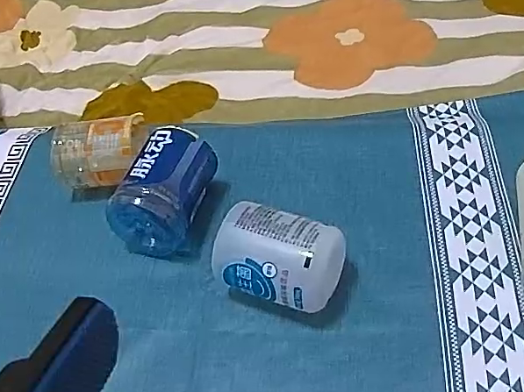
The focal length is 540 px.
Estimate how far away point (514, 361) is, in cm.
33.2
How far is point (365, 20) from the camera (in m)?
0.961
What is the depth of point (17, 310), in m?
0.370
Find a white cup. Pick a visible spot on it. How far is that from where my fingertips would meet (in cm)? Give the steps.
Where the fingertips would meet: at (342, 300), depth ~ 12.9 cm
White cup: at (277, 254), depth ~ 33.7 cm
Forward = object depth - fingertip depth = 33.7 - 12.9 = 20.8 cm
Right of the fingertips ~ -4.0 cm
Down from the fingertips ~ 2.9 cm
Straight-line distance = sqrt(forward**2 + right**2 + down**2) = sqrt(20.8**2 + (-4.0)**2 + 2.9**2) = 21.4 cm
